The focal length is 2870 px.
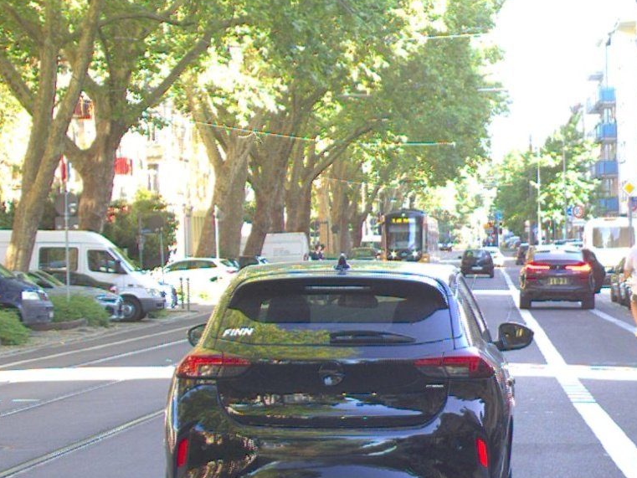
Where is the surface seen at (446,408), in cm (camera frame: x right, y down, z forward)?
(59, 79, 1335)

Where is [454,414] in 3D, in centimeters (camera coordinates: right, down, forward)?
(64, 82, 1340)

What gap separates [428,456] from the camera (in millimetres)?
13192

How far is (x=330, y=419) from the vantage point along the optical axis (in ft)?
43.6

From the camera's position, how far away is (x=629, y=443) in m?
22.8

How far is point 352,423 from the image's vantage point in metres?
13.3

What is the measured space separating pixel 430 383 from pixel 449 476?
435mm

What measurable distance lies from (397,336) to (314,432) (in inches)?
23.4

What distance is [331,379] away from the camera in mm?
13273

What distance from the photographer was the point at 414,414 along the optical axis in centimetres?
1333

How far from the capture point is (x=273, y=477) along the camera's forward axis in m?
13.1

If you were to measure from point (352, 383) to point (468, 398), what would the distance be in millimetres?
545

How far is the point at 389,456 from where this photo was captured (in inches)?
519

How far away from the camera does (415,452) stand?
13255mm

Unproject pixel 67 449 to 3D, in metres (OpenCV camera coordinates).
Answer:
(-2.01, 1.67, 23.06)
